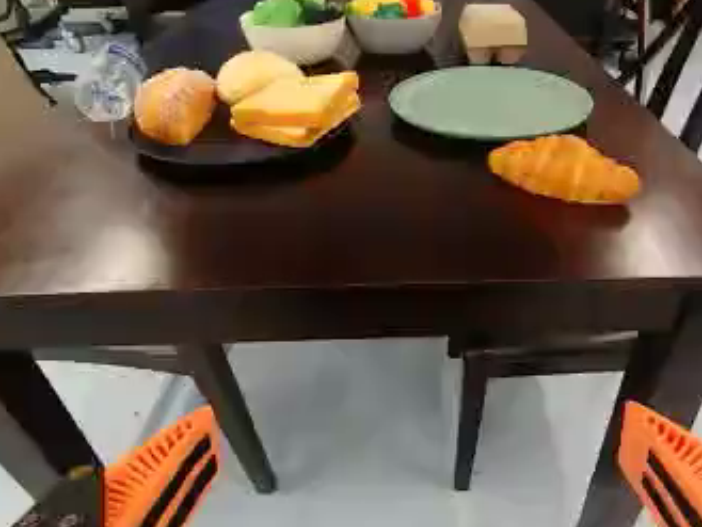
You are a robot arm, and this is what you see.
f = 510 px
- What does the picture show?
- Two orange gripper fingers face a dark wooden table set with bread-like items, a dark plate, a green plate and two bowls of colourful items.
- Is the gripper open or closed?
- It's open.
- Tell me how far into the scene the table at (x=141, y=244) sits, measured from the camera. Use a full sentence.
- The picture puts the table at (x=141, y=244) at a depth of 0.454 meters.
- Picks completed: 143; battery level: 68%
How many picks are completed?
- 143 picks have been completed.
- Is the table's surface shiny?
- Yes, it reflects light.
